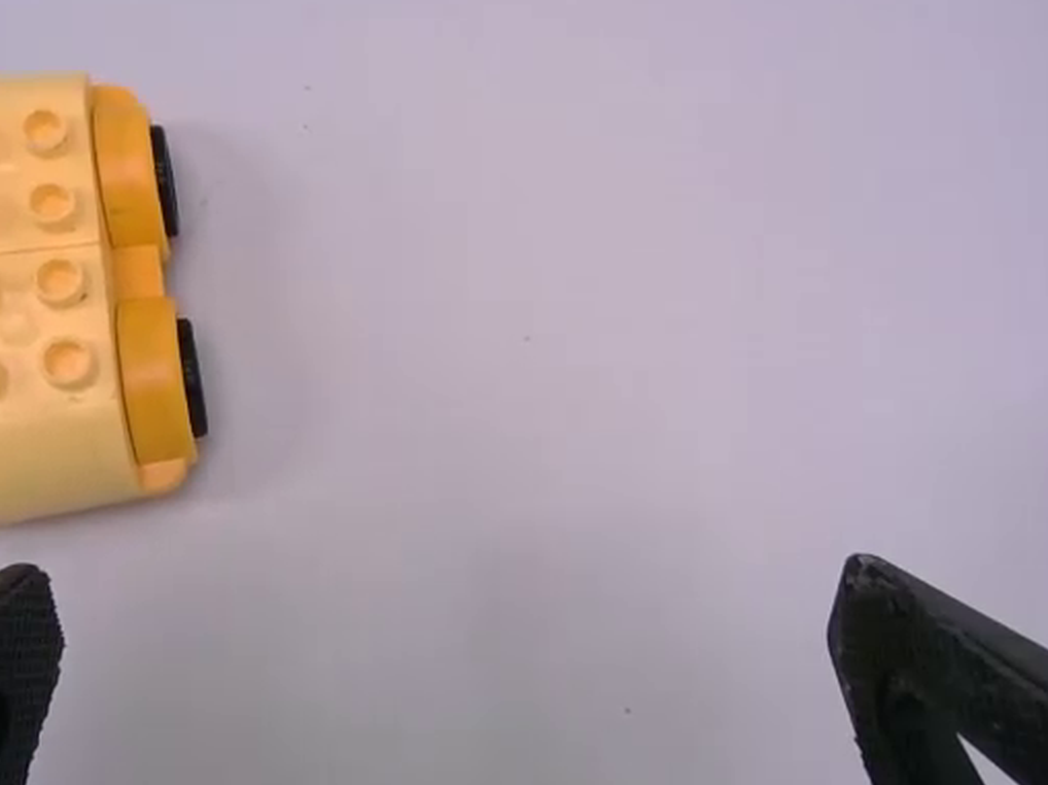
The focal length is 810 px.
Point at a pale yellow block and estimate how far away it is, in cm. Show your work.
Location: (29, 425)
Endpoints: (7, 253), (45, 514)
Apparent span = √((45 − 7)² + (514 − 253)²) = 264 px
True span ≈ 5.1 cm
Distance = focal length × true span / apparent span = 810 × 5.1 / 264 = 15.6 cm
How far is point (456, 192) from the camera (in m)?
0.222
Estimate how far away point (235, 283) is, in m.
0.201
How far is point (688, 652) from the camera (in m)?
0.198
